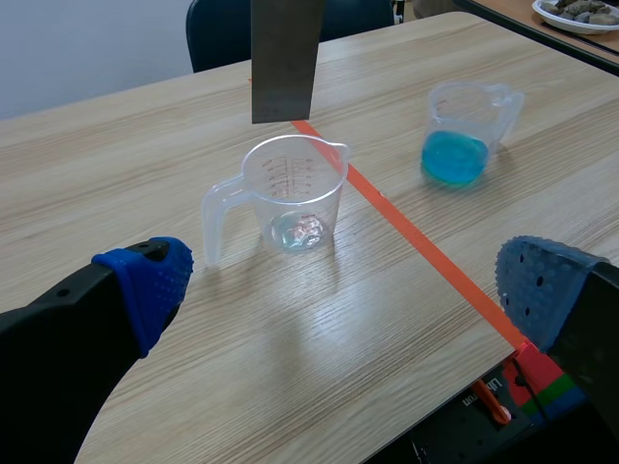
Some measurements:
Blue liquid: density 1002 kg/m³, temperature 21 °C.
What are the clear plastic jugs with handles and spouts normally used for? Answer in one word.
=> Measuring
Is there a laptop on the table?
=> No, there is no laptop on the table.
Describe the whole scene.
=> Two clear plastic measuring cups stand on a light wood-grain table, one of them holding blue liquid and the other looking nearly or completely empty. A strip of red-orange tape runs across the table between them. Dark gripper fingers with textured blue pads reach in from the left and right, and a chair and a plate are partly visible in the background.
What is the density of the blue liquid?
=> The density of the blue liquid is 1002 kg/m³.
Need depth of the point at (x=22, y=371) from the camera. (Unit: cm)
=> About 6.3 cm
